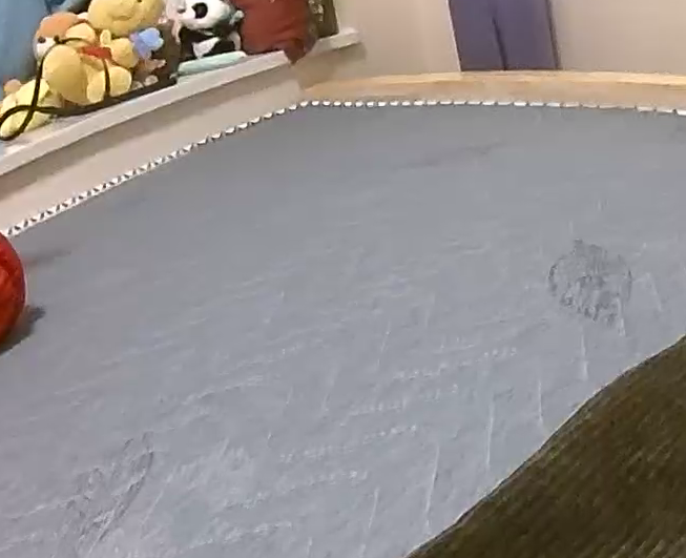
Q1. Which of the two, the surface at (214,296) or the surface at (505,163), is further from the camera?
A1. the surface at (505,163)

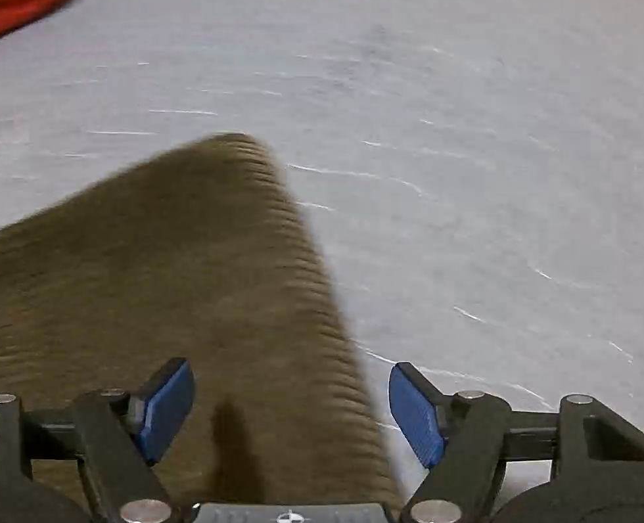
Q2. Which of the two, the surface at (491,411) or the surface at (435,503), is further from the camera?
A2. the surface at (491,411)

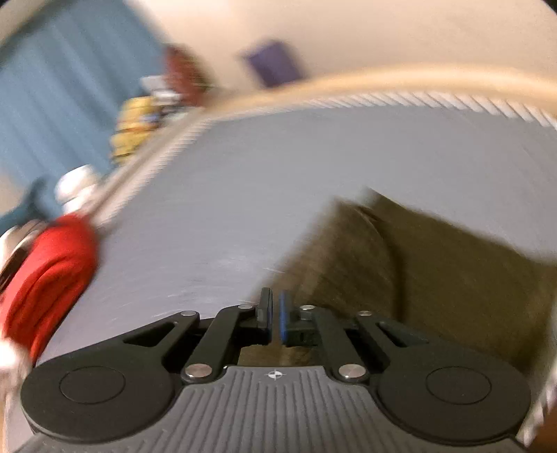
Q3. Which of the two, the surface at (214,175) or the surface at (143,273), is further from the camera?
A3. the surface at (214,175)

